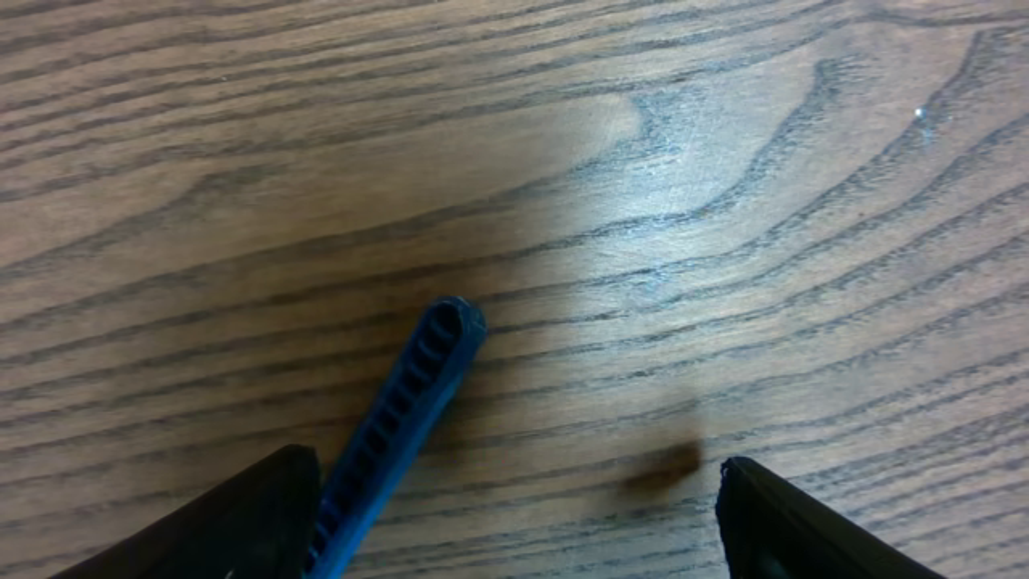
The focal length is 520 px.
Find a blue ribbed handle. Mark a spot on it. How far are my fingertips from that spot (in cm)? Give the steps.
Where the fingertips would meet: pixel (511, 476), depth ~ 9.5 cm
Blue ribbed handle: pixel (415, 393), depth ~ 9.6 cm
Forward = object depth - fingertip depth = 9.6 - 9.5 = 0.1 cm
Right of the fingertips ~ -1.8 cm
Down from the fingertips ~ -1.5 cm
Straight-line distance = sqrt(forward**2 + right**2 + down**2) = sqrt(0.1**2 + (-1.8)**2 + (-1.5)**2) = 2.3 cm
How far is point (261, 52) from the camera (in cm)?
10.2
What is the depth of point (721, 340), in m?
0.105
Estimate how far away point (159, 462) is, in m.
0.108
